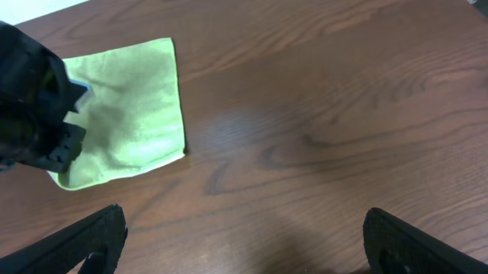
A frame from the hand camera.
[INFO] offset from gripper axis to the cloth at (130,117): Left by 20.6 cm; down by 8.5 cm.
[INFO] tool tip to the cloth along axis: 34.8 cm.
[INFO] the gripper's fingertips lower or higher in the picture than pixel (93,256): Higher.
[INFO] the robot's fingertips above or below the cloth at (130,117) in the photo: Below.
